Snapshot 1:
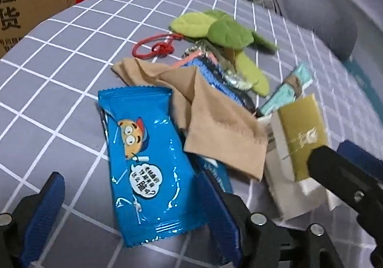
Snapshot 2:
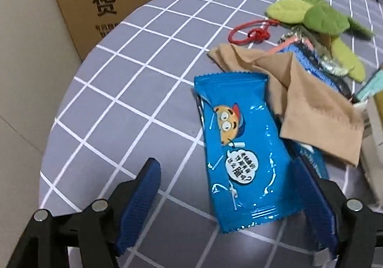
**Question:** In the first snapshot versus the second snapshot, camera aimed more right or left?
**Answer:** Right

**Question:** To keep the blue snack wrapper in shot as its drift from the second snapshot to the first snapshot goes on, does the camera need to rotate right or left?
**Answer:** Left

